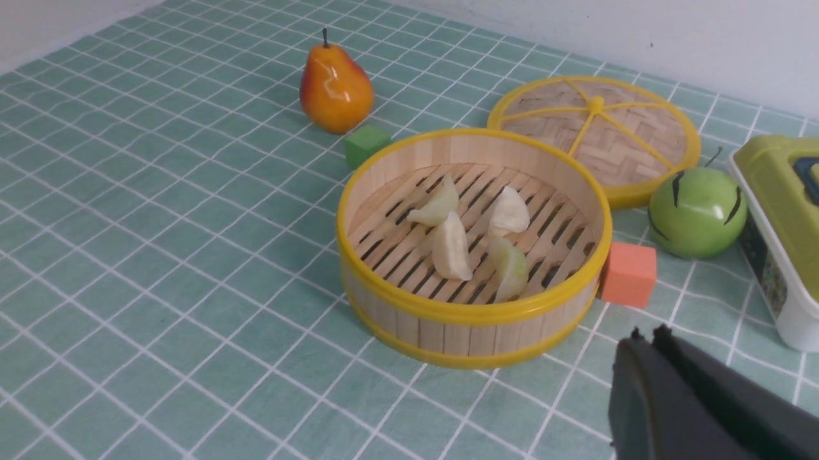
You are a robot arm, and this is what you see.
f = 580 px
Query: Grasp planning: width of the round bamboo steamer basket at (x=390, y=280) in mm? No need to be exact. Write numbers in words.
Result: two hundred three millimetres
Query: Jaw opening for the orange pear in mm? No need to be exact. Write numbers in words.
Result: eighty-two millimetres
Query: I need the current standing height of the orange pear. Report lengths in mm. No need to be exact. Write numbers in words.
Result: eighty-eight millimetres
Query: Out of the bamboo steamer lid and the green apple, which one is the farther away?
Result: the bamboo steamer lid
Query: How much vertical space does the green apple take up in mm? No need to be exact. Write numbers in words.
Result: seventy-three millimetres
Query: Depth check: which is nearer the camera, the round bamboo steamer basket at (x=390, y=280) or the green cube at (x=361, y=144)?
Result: the round bamboo steamer basket
